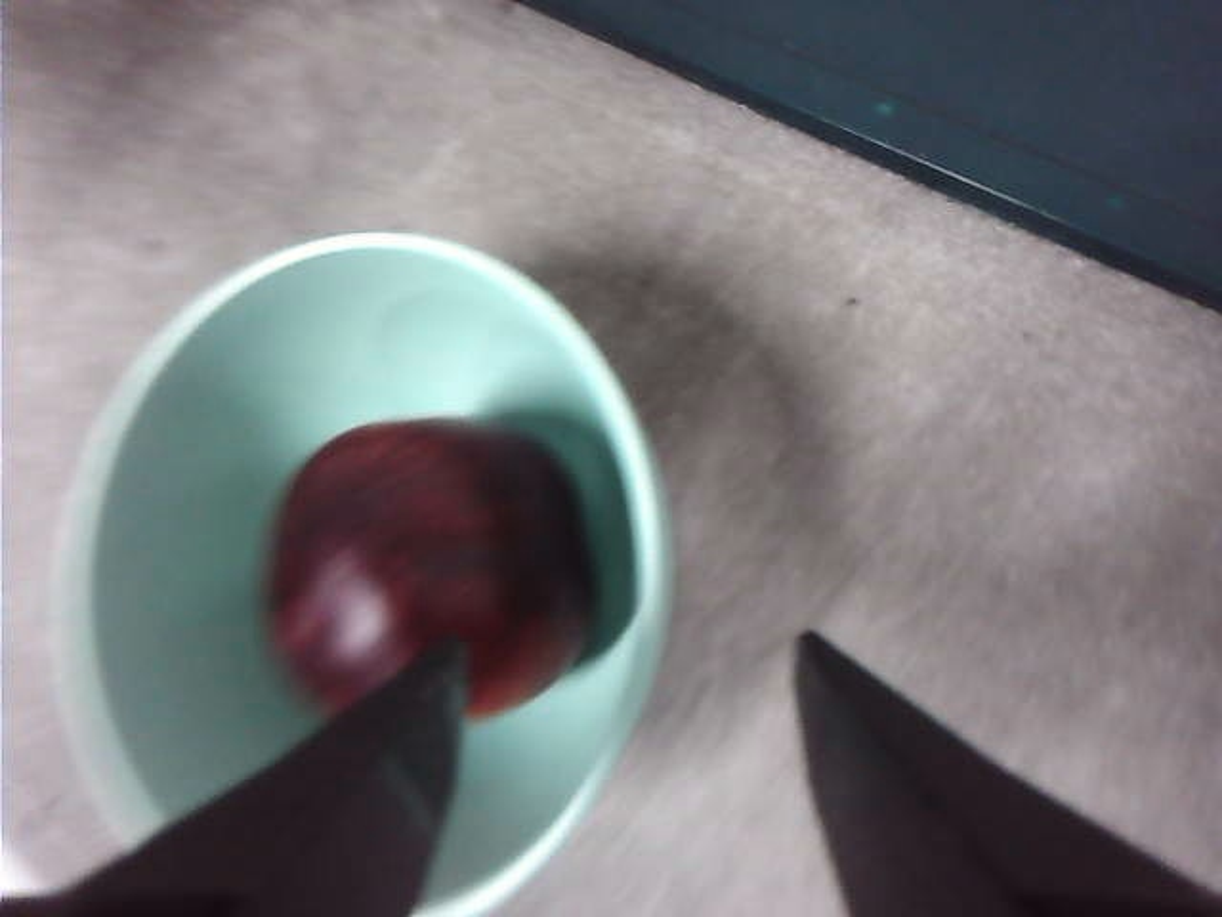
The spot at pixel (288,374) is 1.5 in above the table.
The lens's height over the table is 7.2 in.
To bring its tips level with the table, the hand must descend 2.5 in.
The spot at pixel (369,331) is 1.4 in above the table.
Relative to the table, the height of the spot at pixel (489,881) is 2.1 in.
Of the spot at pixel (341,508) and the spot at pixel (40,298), the spot at pixel (341,508) is higher.
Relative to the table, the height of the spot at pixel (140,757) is 1.9 in.
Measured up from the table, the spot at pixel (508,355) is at 0.9 in.
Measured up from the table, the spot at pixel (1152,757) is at 0.0 in.
